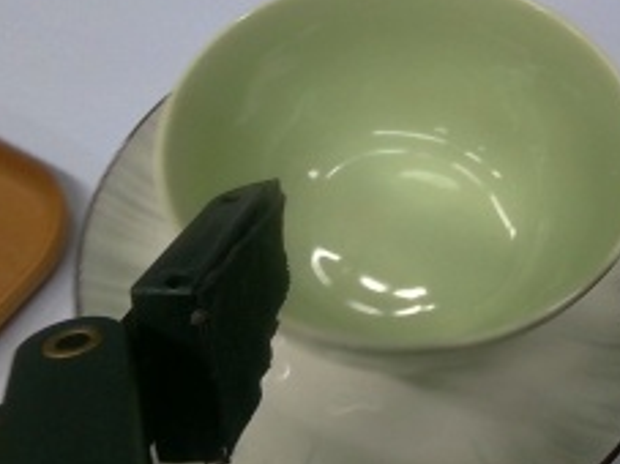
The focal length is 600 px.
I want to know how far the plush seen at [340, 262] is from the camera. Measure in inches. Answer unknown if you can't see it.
unknown

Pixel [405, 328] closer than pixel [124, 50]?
yes

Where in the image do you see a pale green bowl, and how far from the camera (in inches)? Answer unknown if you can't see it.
[402, 148], 8.3 in

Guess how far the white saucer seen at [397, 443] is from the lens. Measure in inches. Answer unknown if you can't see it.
6.8 in

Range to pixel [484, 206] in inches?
7.9 in

